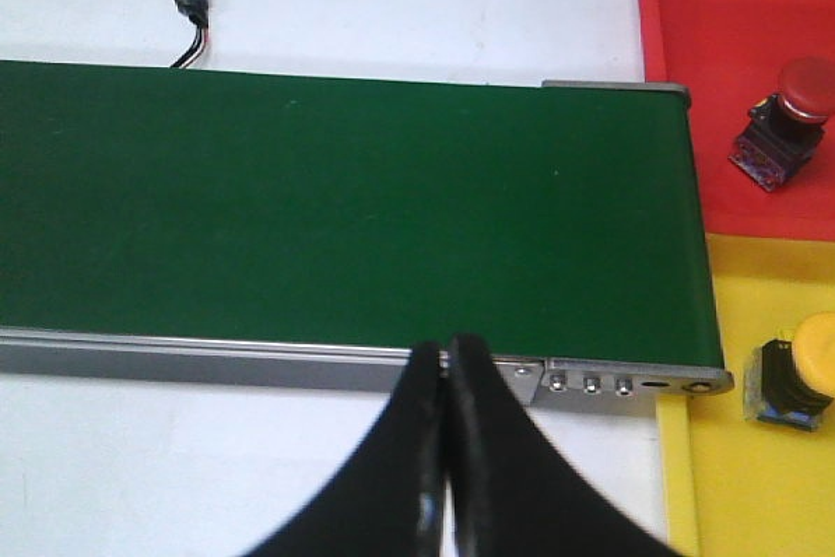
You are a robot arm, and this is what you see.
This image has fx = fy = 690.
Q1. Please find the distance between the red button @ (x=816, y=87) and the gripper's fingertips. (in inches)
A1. The fingertips are 12.4 in from the red button @ (x=816, y=87).

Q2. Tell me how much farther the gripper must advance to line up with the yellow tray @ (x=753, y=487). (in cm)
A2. It's 16.6 cm.

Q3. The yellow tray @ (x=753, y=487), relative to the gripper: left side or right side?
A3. Should be right.

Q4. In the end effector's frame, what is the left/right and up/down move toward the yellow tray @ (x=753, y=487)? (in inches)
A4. In the gripper's frame, pointing the fingers straight at the yellow tray @ (x=753, y=487) calls for a shift of 5.6 in right and 6.7 in down.

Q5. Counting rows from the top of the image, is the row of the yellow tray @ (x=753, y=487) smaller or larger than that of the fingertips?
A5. The row number is larger for the yellow tray @ (x=753, y=487).

